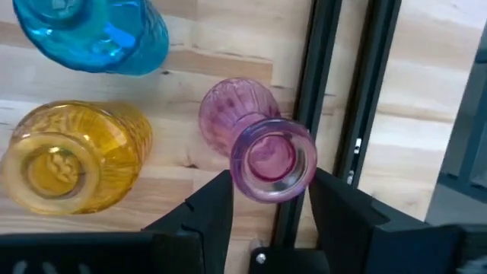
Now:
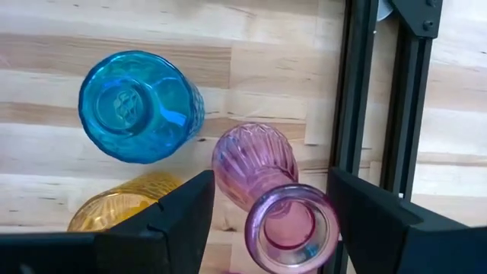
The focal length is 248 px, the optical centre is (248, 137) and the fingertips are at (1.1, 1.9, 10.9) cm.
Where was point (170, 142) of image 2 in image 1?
[114, 52]
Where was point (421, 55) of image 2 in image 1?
[392, 1]
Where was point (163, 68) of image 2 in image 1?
out of view
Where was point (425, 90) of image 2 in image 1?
[392, 38]
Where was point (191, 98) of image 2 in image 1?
[142, 9]
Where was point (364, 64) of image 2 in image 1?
[334, 9]
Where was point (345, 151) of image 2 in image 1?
[308, 98]
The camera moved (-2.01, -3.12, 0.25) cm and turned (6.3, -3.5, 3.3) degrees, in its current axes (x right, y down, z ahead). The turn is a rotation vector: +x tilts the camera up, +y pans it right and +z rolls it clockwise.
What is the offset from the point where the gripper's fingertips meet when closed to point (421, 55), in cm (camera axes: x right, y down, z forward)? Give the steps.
Same point in image 1: (392, 1)
Lens distortion: small
With the camera's turn undone = (392, 1) rotated by (-6.3, 3.5, -3.3) degrees = (397, 22)
Disparity in y = 22 - 55 = -33 px
Pixels from centre = 22 - 137 = -115 px
Depth = (focal length * move down - pixels from centre * move ahead) / disparity = (248 * (-3.12) - (-115) * 0.25) / (-33) = (-773.76 - (-28.75)) / (-33) = -745.01 / (-33) = 22.6 cm
Right of the camera: about 16.0 cm
Down from the camera: about -7.6 cm
Offset = (right, down, depth) - fingertips = (16.0, -7.6, 22.6) - (1.1, 1.9, 10.9) = (14.9, -9.5, 11.7) cm
Between the fingers? no
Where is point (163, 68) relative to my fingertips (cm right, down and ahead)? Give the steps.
Same point in image 1: out of view, so can't triangulate
Depth by eye: about 13.4 cm
Right of the camera = (x - centre x) * depth / focal length = (163 - 248) * 13.4 / 248 = -4.6 cm
Down from the camera = (y - centre y) * depth / focal length = (68 - 137) * 13.4 / 248 = -3.7 cm
Offset = (right, down, depth) - fingertips = (-4.6, -3.7, 13.4) - (1.1, 1.9, 10.9) = (-5.7, -5.6, 2.5) cm
Between the fingers? no
